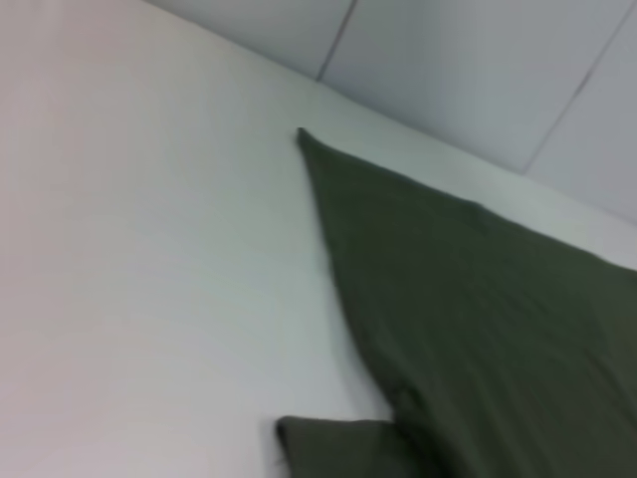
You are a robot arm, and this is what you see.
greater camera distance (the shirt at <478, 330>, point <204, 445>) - The shirt at <478, 330>.
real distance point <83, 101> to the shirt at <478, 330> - 13.9in.
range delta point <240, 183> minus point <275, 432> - 8.5in.
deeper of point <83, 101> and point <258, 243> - Point <83, 101>.
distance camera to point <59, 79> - 19.6in.
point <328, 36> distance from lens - 35.9in.
